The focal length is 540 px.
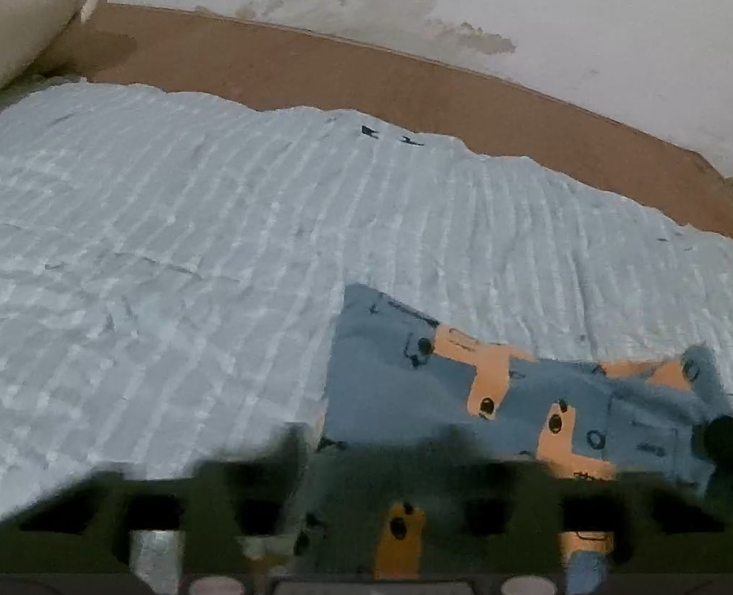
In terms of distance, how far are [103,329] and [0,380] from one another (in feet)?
0.212

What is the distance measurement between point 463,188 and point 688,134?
3.695 feet

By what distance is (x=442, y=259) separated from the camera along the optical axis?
1.245 feet

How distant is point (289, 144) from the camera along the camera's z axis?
0.479 m

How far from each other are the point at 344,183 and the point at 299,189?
0.141ft

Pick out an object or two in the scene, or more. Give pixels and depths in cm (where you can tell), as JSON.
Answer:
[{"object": "light blue bedspread", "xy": [154, 256], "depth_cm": 32.0}, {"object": "pants", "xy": [520, 392]}]

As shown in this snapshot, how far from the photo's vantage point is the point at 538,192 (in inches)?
19.63

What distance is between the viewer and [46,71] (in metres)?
0.652

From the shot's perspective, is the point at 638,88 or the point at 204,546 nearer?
the point at 204,546

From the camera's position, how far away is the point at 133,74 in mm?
753

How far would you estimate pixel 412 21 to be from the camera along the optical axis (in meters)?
1.184

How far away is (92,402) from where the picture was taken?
0.722 ft

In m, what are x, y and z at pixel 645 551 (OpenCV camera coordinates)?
(0.040, 0.037, 0.063)

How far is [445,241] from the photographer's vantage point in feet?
1.308

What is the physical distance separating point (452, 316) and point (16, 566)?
0.299 meters

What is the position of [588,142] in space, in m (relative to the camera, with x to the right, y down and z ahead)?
(0.438, -0.309, 0.957)

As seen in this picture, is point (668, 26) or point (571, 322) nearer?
point (571, 322)

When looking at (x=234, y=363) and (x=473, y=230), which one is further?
(x=473, y=230)
